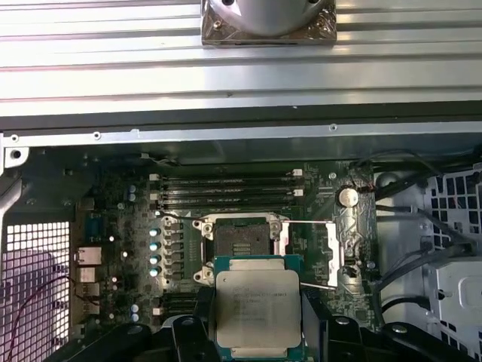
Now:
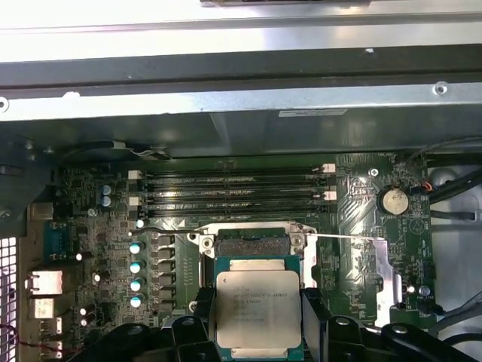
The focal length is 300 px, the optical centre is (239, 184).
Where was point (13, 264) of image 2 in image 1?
[67, 241]
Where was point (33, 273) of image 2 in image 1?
[79, 248]
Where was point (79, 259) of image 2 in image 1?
[111, 240]
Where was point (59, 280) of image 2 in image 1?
[99, 254]
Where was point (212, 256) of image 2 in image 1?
[211, 238]
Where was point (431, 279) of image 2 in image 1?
[376, 256]
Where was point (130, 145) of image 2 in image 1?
[152, 155]
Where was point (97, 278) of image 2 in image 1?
[125, 254]
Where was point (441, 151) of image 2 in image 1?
[385, 160]
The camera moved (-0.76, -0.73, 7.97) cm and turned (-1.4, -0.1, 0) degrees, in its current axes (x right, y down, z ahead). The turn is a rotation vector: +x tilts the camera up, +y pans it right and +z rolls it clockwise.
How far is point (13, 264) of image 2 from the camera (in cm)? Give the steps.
Same point in image 1: (67, 241)
Lens distortion: small
Corrected for the turn = (67, 241) rotated by (1.4, 0.1, 0) degrees = (68, 233)
Parallax in x = 68 - 13 = 55 px
Pixels from centre = 68 - 239 = -171 px
Depth = (focal length * move right - pixels from centre * move ahead) / parallax = (300 * (-0.76) - (-171) * 7.97) / 55 = (-228 - (-1362.87)) / 55 = 1134.87 / 55 = 20.6 cm
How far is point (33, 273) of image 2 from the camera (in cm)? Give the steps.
Same point in image 1: (79, 248)
Lens distortion: small
Corrected for the turn = (79, 248) rotated by (1.4, 0.1, 0) degrees = (80, 240)
Parallax in x = 80 - 33 = 47 px
Pixels from centre = 80 - 239 = -159 px
Depth = (focal length * move right - pixels from centre * move ahead) / parallax = (300 * (-0.76) - (-159) * 7.97) / 47 = (-228 - (-1267.23)) / 47 = 1039.23 / 47 = 22.1 cm
